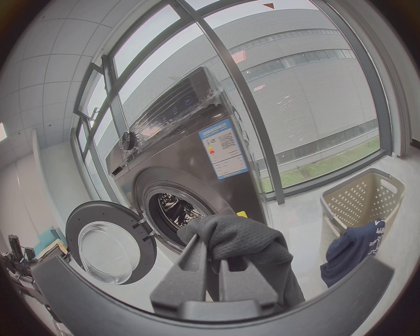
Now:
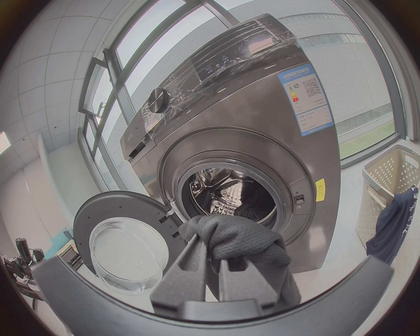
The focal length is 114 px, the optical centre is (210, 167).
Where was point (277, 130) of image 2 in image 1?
[201, 173]
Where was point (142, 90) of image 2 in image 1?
[133, 101]
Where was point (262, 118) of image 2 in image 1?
[190, 164]
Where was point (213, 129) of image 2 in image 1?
[162, 167]
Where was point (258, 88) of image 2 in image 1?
[186, 142]
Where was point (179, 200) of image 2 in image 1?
[148, 212]
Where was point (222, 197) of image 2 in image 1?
[193, 210]
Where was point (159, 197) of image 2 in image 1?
[134, 208]
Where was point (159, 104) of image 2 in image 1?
[128, 144]
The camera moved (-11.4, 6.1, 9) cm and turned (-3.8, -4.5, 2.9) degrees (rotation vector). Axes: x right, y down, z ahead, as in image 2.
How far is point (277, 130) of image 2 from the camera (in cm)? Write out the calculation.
Match in image 1: (201, 173)
Lens distortion: too large to triangulate
Depth by eye: about 17.2 cm
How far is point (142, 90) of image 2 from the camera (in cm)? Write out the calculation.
Match in image 1: (133, 101)
Lens distortion: too large to triangulate
Depth by eye: about 110.0 cm
